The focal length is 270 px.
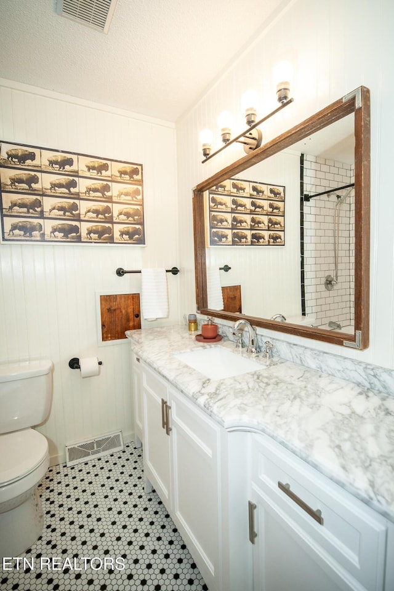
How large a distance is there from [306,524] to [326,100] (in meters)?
1.42

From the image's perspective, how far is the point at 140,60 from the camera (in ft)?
5.05

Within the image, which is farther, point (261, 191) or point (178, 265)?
point (178, 265)

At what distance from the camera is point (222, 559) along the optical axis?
36.2 inches

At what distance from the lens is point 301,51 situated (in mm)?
1150

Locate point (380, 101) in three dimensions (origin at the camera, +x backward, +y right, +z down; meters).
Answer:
(-0.90, 0.61, -0.65)

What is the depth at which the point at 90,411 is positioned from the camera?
80.0 inches

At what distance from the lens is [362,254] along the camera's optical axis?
0.94 meters

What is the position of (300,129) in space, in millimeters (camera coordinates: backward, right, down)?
(-1127, 433, -697)

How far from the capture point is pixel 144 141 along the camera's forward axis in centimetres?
213

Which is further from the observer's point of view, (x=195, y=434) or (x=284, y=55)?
(x=284, y=55)

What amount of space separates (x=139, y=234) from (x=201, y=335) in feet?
3.09

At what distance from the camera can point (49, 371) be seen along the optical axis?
1.69m

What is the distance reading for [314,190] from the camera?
1146 millimetres

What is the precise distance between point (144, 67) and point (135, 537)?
8.55 feet

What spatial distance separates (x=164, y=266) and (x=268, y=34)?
153 cm

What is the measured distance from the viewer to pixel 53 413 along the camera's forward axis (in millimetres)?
1900

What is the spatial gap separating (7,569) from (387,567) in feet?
5.29

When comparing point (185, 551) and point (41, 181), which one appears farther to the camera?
point (41, 181)

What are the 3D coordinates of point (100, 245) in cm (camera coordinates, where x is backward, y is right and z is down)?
(-197, -71, -36)

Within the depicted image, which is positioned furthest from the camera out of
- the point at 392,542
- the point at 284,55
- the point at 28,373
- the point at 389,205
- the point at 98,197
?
the point at 98,197

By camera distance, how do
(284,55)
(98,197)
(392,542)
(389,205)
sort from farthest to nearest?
(98,197), (284,55), (389,205), (392,542)

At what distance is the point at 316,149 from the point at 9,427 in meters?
2.15
